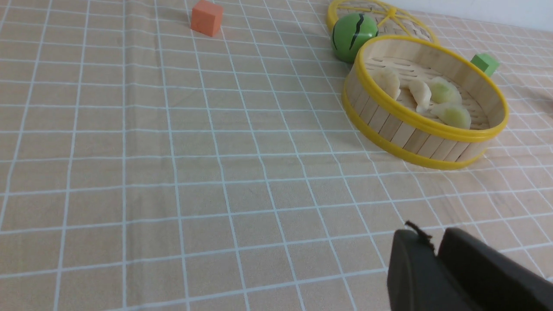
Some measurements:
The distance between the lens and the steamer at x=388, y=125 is 49.4 centimeters.
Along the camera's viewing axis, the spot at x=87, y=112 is 42.4 centimeters out.
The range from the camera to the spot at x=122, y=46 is 51.9 centimeters.
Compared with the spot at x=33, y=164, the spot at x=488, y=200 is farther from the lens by 14.8 centimeters.
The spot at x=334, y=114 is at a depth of 54.5 centimeters.
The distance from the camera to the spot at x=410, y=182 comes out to 49.1 centimeters.
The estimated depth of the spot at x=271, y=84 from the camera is 55.1 centimeters.
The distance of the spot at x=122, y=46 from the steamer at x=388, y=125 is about 36.2 centimeters.
